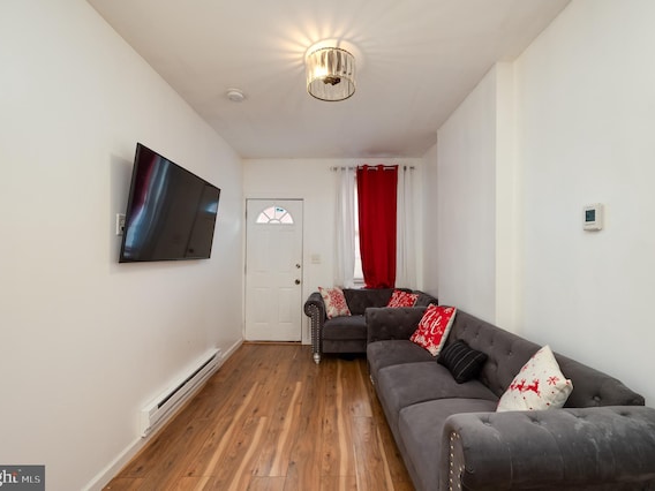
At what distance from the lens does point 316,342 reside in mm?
3688

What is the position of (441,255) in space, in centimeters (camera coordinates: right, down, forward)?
(126, 11, 333)

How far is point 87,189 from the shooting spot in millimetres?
1689

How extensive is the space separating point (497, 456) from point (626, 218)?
1169 millimetres

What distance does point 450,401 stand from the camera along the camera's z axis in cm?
177

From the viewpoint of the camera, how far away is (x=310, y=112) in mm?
2950

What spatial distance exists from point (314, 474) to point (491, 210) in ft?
7.01

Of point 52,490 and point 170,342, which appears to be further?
point 170,342

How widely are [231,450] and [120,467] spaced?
25.2 inches

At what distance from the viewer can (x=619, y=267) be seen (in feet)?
4.41

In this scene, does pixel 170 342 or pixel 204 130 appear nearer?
pixel 170 342

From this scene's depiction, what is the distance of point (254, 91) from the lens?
2574 mm

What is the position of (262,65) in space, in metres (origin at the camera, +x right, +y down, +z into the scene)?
(-0.46, -1.29, 2.20)

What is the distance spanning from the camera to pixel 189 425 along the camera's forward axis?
2.37m

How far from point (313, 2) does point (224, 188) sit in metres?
2.51

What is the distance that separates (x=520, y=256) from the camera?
2.11 m

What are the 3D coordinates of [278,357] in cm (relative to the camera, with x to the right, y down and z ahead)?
(-62, 143, 389)

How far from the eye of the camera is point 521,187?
2095 millimetres

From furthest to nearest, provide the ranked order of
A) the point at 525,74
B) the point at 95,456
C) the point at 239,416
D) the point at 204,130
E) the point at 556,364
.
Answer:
1. the point at 204,130
2. the point at 239,416
3. the point at 525,74
4. the point at 95,456
5. the point at 556,364

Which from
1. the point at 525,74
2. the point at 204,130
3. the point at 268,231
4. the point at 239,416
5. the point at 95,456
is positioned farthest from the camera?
the point at 268,231

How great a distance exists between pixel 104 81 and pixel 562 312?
2970mm

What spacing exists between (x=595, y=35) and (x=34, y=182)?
108 inches

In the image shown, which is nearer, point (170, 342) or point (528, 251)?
point (528, 251)
